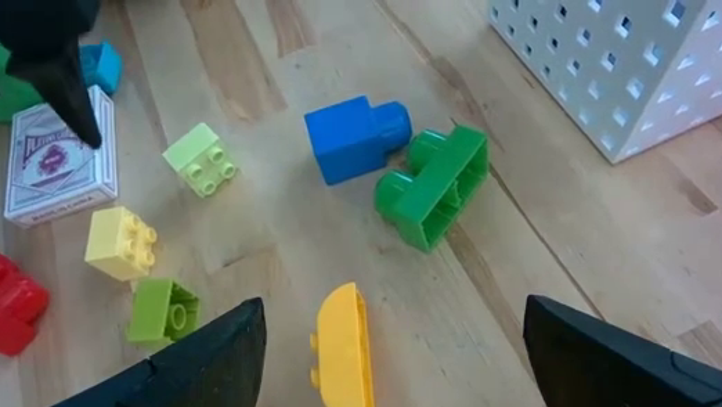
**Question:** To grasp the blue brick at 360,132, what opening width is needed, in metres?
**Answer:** Probably around 0.058 metres.

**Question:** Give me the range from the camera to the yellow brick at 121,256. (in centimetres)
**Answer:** I'd say 24.6 centimetres.

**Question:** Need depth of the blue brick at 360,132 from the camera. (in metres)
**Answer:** I'd say 0.251 metres.

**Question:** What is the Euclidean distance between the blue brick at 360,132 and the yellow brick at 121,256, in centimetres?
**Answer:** That's roughly 14.8 centimetres.

